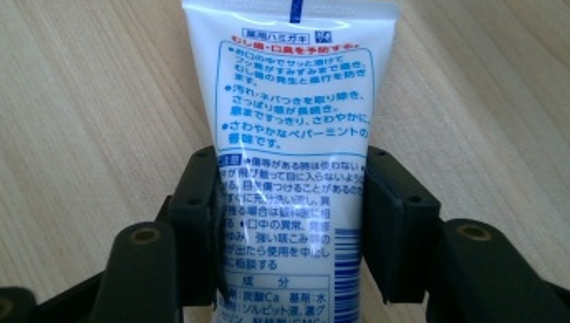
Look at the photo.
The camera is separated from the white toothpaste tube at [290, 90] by eighty-two millimetres.
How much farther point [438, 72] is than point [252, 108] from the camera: thirty-seven millimetres.
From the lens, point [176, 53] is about one hundred thirteen millimetres away.
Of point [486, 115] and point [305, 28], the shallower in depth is point [305, 28].
